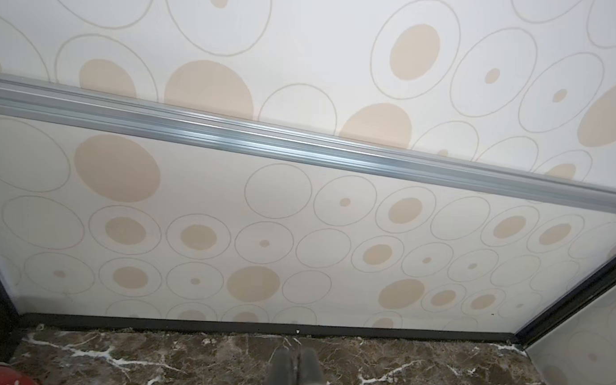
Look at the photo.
> What's the spatial distance between the surface at (133,112) and the surface at (352,273) in cm? Format: JSON
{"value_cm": 47.1}
> From where the camera is, is the surface at (31,319) the more distant one compared to the surface at (67,6)? Format: JSON
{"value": true}
> Is the surface at (352,273) less than 100 centimeters away from where the picture was taken? Format: JSON
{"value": true}
